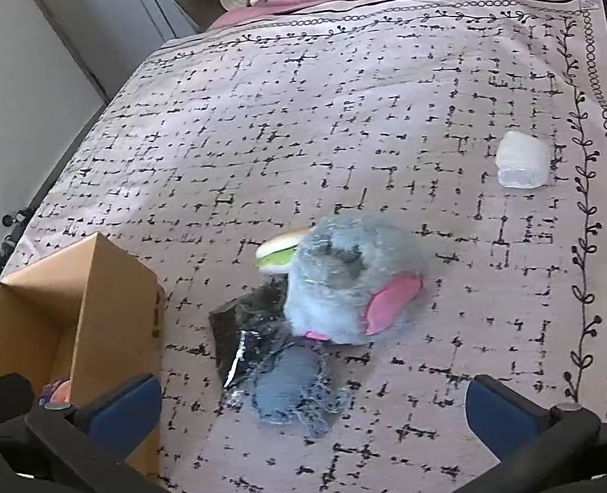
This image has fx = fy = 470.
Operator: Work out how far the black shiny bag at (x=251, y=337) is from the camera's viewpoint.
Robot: 32.4 cm.
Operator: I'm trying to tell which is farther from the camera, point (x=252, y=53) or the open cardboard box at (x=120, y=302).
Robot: Point (x=252, y=53).
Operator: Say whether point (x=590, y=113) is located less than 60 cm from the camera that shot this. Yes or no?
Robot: Yes.
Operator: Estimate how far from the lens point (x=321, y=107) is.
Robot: 50.9 cm.
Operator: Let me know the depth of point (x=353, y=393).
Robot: 30.1 cm.
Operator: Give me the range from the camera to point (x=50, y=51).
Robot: 149.5 cm.
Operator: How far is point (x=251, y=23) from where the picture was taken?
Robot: 69.9 cm.
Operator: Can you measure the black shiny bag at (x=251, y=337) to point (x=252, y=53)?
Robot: 46.7 cm.
